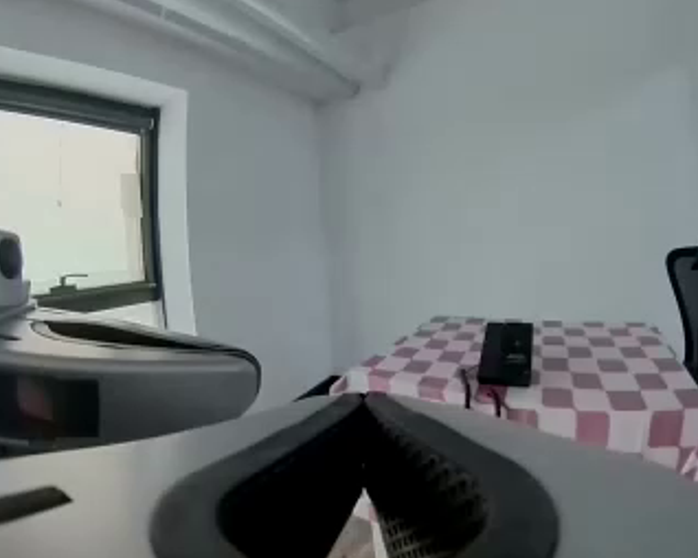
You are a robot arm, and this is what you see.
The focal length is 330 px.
depth from camera for the spot at pixel (220, 304)
Roughly 152 centimeters.
Compared with the spot at pixel (488, 201), is the spot at pixel (314, 194) farther from the camera?
Yes.
So how much further back is the spot at pixel (448, 60) than the spot at pixel (293, 27), then?
Roughly 36 centimeters.
What depth does the camera see the spot at pixel (470, 34) at?
Roughly 148 centimeters.
For this image, determine the depth of the spot at pixel (593, 110).
Roughly 126 centimeters.
how far is the spot at pixel (220, 304) from the spot at pixel (293, 27) in real life
Roughly 132 centimeters.
